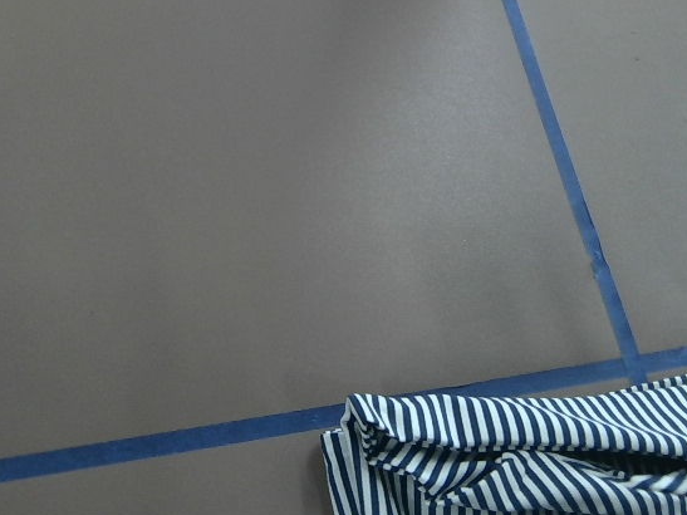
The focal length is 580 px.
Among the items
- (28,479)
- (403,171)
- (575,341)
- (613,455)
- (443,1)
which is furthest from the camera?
(443,1)

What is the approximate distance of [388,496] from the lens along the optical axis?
0.265 m

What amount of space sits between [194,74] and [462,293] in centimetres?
19.5

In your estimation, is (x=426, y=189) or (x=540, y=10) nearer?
(x=426, y=189)

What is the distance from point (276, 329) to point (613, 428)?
167 millimetres

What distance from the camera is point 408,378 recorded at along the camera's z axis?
28.9 centimetres

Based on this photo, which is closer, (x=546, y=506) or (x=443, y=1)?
(x=546, y=506)

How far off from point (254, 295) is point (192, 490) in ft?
0.307

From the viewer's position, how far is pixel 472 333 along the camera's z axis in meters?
0.301

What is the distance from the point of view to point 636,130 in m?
0.357

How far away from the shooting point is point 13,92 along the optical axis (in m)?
0.317

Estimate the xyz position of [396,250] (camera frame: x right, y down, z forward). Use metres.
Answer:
(0.028, -0.004, 0.311)

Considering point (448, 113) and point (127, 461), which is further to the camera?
point (448, 113)

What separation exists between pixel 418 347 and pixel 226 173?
0.450ft

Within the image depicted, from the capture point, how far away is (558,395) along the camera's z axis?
0.969ft

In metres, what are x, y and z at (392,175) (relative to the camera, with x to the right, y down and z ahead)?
(0.027, -0.046, 0.327)

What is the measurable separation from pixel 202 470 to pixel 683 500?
0.222m

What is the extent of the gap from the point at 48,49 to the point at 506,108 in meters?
0.267

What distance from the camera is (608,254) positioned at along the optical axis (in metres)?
0.327

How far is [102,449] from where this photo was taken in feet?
0.859

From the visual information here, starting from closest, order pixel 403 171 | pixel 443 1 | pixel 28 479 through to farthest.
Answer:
1. pixel 28 479
2. pixel 403 171
3. pixel 443 1

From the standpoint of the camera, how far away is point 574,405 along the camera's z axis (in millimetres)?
292

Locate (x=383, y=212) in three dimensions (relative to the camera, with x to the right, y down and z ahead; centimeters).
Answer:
(2.2, -2.4, 31.8)
